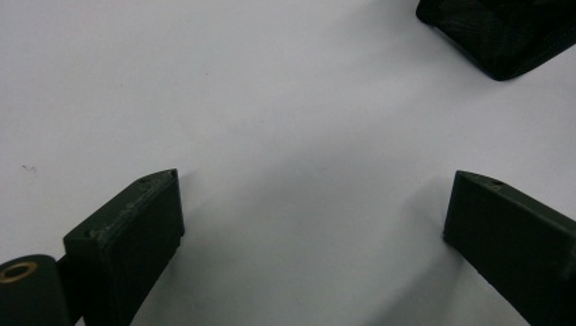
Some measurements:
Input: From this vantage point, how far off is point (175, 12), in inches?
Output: The depth is 6.1 in.
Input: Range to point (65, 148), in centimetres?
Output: Estimated at 11.9 cm.
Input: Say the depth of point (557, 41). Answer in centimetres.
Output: 10.9 cm, roughly.
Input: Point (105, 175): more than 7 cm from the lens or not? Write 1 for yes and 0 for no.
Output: 1
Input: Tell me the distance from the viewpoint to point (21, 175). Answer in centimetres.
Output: Looks like 11.4 cm.
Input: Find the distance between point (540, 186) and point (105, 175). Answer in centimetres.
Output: Around 16.4 cm.
